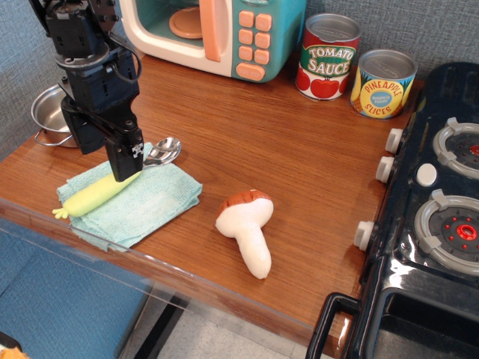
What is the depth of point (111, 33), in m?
0.339
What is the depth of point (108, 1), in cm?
33.1
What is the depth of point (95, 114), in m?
0.361
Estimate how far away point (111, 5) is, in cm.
33.7
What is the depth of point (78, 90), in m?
0.356
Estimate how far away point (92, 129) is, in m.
0.421
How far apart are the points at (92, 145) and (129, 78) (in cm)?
9.3
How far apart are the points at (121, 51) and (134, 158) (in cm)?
9.2
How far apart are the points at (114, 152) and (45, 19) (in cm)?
10.8
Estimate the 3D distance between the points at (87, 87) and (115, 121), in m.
0.032
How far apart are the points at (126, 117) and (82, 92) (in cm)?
3.8
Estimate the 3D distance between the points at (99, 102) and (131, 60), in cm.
4.2
